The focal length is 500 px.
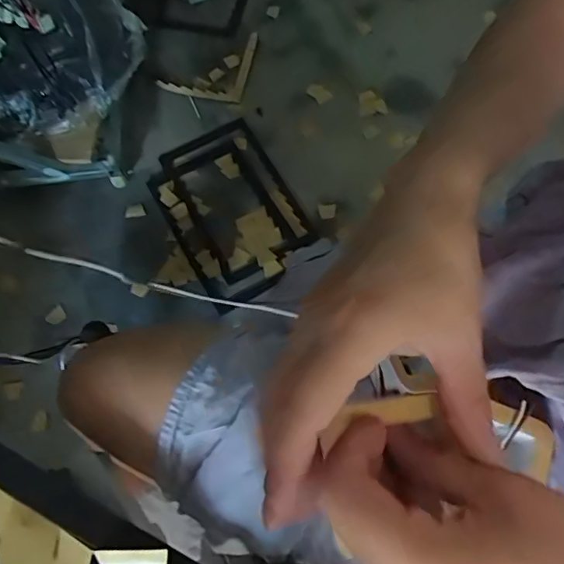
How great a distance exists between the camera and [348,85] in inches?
46.95

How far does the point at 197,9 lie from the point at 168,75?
0.185m

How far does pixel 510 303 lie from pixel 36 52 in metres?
0.892

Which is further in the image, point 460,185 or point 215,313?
point 215,313

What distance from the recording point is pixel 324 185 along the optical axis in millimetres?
1070

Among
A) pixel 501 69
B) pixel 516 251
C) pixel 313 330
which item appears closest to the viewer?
pixel 313 330

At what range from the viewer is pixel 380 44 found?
1.212 metres

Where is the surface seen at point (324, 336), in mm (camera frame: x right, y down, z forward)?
(17, 21, 199)

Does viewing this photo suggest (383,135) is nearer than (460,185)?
No

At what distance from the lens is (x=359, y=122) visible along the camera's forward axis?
3.754 ft

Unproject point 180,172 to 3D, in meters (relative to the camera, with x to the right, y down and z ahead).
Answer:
(-0.217, -0.236, 1.081)

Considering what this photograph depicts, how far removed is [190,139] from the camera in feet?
3.655

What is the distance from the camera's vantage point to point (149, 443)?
0.331m

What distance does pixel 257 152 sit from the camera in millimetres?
1095

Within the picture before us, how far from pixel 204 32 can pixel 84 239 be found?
2.046 feet

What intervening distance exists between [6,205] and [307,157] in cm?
62.8

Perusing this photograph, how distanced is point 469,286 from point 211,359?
189mm

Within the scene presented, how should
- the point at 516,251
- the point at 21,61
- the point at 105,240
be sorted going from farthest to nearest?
the point at 105,240, the point at 21,61, the point at 516,251

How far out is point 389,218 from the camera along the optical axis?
23.5cm

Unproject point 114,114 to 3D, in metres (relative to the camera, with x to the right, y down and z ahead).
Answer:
(-0.333, -0.333, 1.000)

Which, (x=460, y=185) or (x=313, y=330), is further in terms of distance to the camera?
(x=460, y=185)

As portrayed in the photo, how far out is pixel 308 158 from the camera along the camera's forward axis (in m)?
1.110

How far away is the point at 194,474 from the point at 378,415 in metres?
0.151
